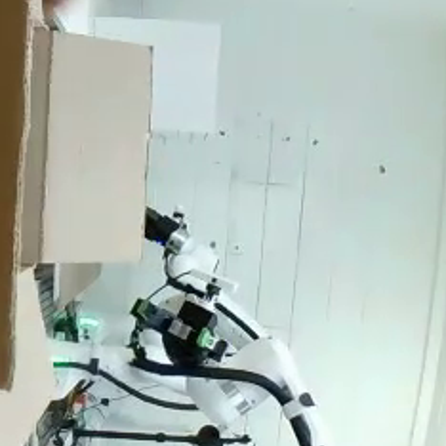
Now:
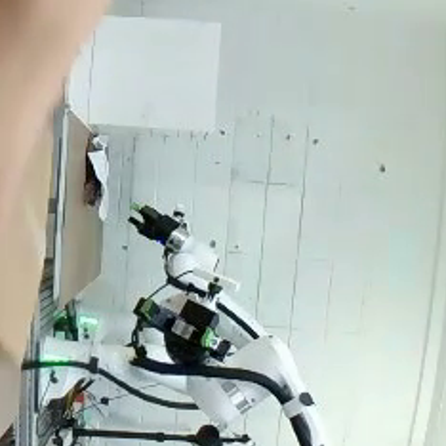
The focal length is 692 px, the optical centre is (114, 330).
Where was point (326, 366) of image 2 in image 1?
[327, 367]
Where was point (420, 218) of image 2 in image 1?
[420, 218]
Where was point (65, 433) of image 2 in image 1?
[66, 434]
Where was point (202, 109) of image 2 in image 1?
[202, 111]
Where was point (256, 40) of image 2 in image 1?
[256, 41]
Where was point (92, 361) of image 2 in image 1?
[92, 362]
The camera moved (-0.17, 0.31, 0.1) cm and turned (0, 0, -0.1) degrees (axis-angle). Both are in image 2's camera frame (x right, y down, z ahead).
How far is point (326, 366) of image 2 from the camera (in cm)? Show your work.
Same point in image 1: (327, 367)
Lens distortion: too large to triangulate
Depth by eye: about 330.1 cm
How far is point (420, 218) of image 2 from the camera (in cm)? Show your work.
Same point in image 1: (420, 218)
Lens distortion: too large to triangulate
Depth by eye: about 308.9 cm
